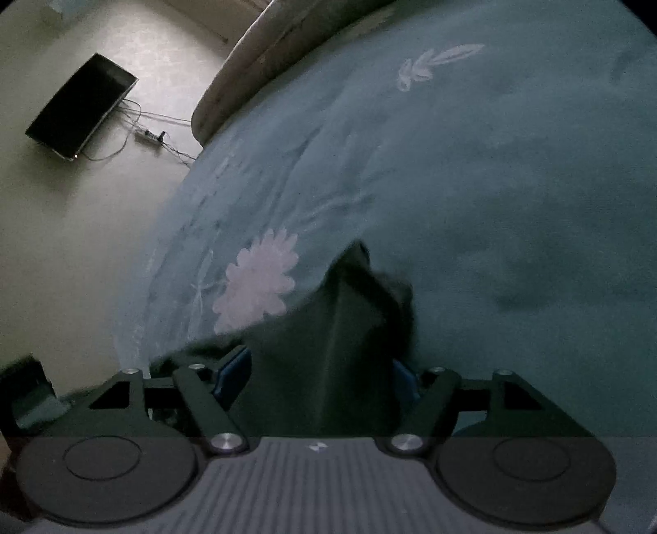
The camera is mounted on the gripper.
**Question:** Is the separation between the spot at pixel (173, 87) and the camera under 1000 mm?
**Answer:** No.

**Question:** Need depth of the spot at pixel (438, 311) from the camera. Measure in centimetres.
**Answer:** Approximately 14.9 cm.

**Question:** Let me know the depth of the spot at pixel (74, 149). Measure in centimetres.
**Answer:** Approximately 124.9 cm.

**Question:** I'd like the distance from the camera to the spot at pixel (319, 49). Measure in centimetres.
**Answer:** Approximately 65.1 cm.

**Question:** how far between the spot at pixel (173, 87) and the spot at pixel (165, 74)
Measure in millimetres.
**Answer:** Approximately 144 mm.

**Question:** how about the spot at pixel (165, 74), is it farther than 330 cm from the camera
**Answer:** No.

